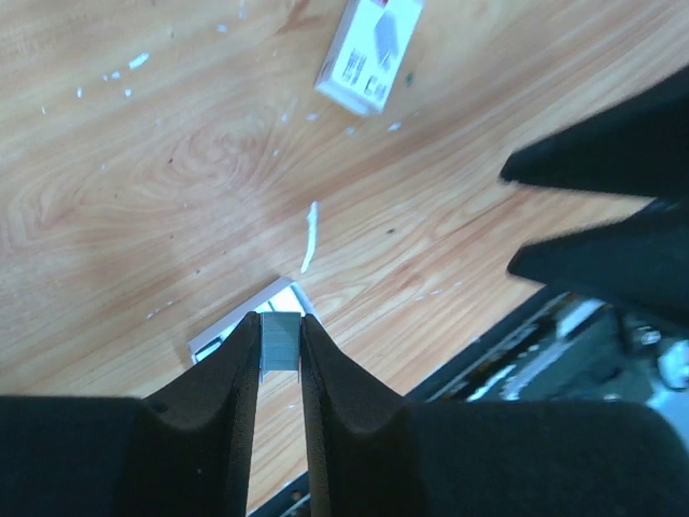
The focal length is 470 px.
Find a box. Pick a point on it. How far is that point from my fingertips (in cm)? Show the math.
Where the fingertips would meet: pixel (278, 321), depth ≈ 14.9 cm
Box: pixel (359, 70), depth ≈ 20.4 cm
Forward = object depth − fingertip depth = 20.4 − 14.9 = 5.5 cm
Right of the fingertips ≈ 3.5 cm
Down from the fingertips ≈ -10.3 cm
Straight-line distance = √(forward² + right² + down²) = √(5.5² + 3.5² + (-10.3)²) = 12.2 cm
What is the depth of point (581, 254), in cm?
11.8
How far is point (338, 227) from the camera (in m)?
0.231
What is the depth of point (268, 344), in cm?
13.2
